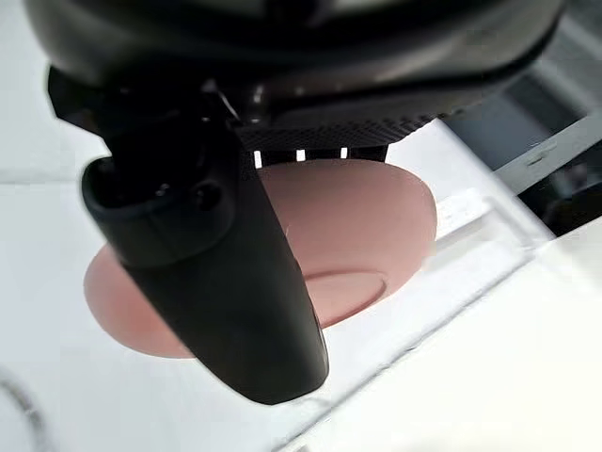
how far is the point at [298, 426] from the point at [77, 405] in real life Approximately 36.8 cm
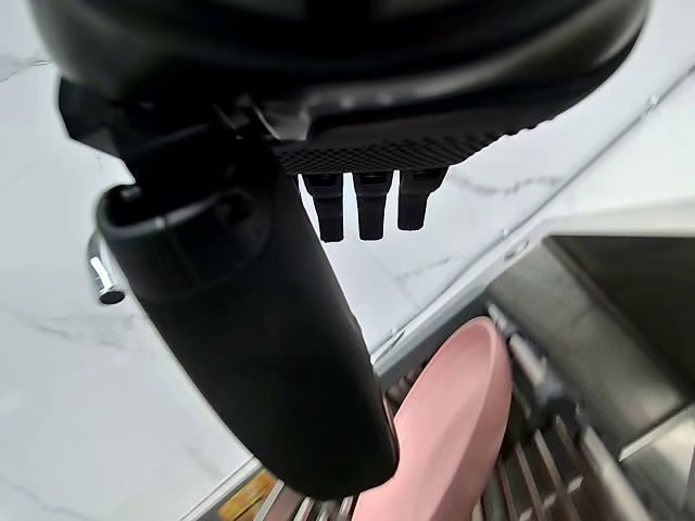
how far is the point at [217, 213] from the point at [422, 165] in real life Approximately 5.2 cm
